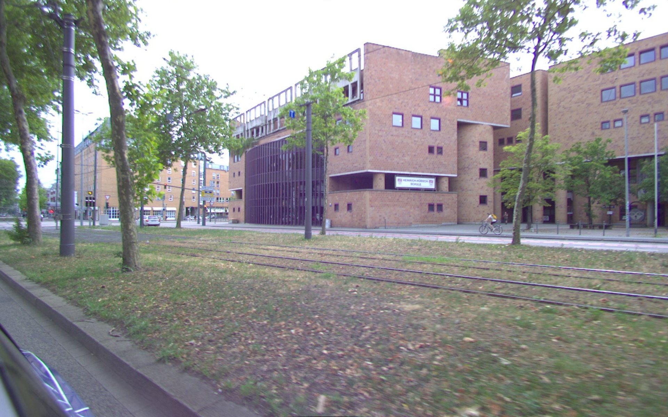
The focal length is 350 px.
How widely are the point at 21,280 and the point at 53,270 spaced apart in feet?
3.21

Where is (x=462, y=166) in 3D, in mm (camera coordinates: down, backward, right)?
(-5024, -43701, 16889)

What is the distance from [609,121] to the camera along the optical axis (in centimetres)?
4086

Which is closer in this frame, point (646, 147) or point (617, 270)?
point (617, 270)

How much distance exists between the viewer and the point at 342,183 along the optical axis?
43695 mm

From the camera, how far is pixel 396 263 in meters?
10.3

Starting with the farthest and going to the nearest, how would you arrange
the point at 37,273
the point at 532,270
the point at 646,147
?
the point at 646,147 > the point at 532,270 > the point at 37,273

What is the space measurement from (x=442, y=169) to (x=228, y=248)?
105 ft

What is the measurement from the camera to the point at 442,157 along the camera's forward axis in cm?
4112

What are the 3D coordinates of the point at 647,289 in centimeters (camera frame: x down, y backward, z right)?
(149, -648, 595)

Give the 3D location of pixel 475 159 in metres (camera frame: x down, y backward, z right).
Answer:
(-5.74, -43.15, 18.19)

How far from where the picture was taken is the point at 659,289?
6.33 meters

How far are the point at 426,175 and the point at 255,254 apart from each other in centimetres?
3118

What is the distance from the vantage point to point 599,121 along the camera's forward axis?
4160 cm

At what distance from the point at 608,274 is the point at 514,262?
7.15 ft

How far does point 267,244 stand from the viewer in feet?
56.5

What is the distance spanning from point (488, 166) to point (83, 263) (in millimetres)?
44040

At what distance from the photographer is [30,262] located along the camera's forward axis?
30.2 feet

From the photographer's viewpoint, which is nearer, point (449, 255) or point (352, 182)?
point (449, 255)

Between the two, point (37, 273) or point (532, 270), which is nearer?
point (37, 273)

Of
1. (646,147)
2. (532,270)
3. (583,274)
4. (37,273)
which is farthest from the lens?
(646,147)

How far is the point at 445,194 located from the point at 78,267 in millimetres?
38518

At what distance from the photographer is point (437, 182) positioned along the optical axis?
41879 mm
